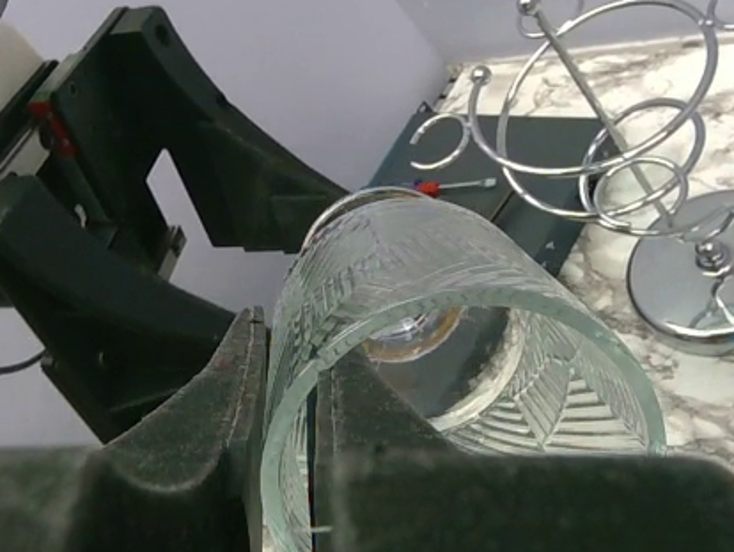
1. what depth is point (x=385, y=9) at
~92.7 centimetres
2. Need to know the nearer one: point (x=327, y=364) or point (x=722, y=87).
point (x=327, y=364)
3. Please determine how far apart point (x=385, y=9) and point (x=623, y=45) are.
~31.5 centimetres
